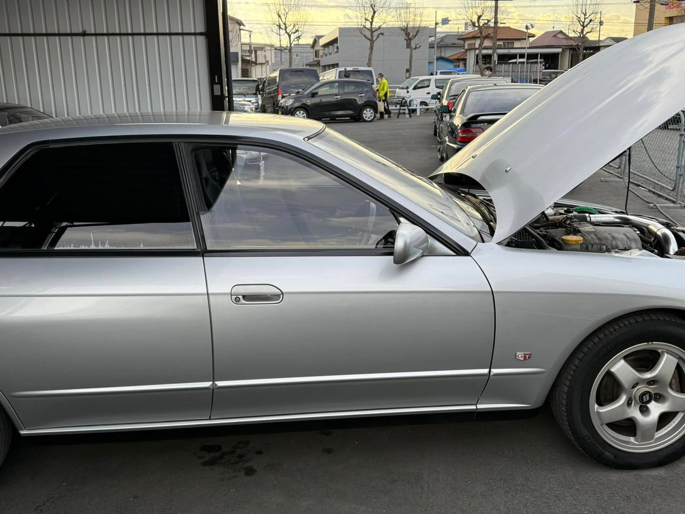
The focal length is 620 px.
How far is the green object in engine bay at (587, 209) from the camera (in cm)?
411.7
